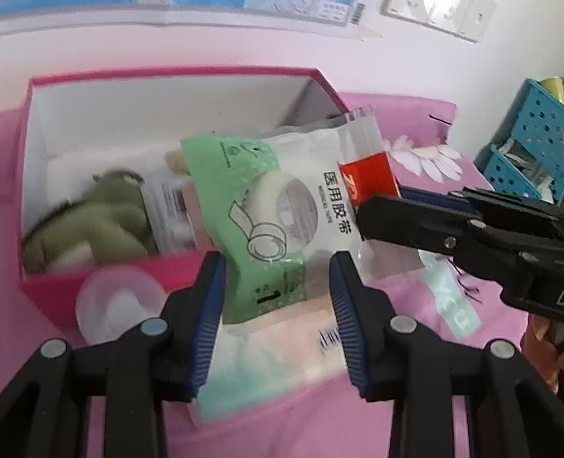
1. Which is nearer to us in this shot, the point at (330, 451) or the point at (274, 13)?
the point at (330, 451)
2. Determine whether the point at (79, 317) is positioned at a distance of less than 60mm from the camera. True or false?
false
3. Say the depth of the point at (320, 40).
350mm
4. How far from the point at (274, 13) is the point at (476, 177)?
410mm
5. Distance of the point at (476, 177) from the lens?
497mm
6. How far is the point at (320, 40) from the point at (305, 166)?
285mm
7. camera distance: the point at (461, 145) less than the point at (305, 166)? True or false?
false
